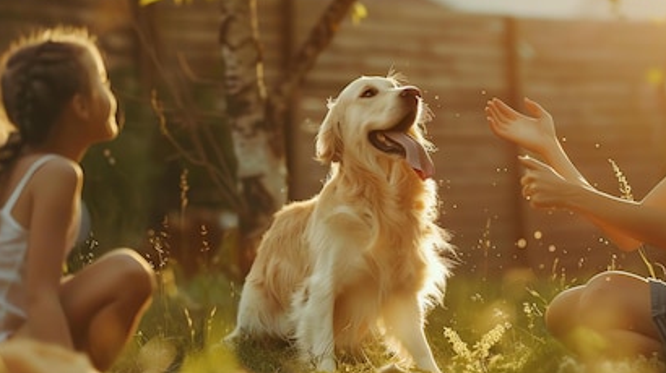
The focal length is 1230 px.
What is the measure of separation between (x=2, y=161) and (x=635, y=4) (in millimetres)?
24807

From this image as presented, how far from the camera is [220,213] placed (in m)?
7.98

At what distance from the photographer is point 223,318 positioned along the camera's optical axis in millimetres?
5108

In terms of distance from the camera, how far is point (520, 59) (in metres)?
9.49

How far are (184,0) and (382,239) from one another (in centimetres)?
398

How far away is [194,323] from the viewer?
513 cm

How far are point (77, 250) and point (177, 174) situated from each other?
1.25 metres

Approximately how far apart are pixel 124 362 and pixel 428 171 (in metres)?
1.27

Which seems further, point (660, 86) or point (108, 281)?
point (660, 86)

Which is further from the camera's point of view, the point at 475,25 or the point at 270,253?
the point at 475,25

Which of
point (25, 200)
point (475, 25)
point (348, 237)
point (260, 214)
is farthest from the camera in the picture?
point (475, 25)

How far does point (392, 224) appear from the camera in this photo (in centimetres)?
462

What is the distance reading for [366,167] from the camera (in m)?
4.60

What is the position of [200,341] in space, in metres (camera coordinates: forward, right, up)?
(4.82, -0.51, -0.60)

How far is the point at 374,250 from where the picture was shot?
4.56 meters

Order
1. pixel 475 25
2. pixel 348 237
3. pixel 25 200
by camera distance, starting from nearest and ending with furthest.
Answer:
pixel 25 200 → pixel 348 237 → pixel 475 25

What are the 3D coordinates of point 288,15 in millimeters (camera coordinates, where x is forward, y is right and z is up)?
(8333, -303, 1163)

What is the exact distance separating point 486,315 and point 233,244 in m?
2.17

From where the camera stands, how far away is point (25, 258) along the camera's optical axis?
3.02 meters

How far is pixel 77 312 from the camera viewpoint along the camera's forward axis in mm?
3210

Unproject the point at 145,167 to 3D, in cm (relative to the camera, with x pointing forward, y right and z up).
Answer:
(759, -115, 12)

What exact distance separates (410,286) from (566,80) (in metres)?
5.53

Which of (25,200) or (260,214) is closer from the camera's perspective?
(25,200)
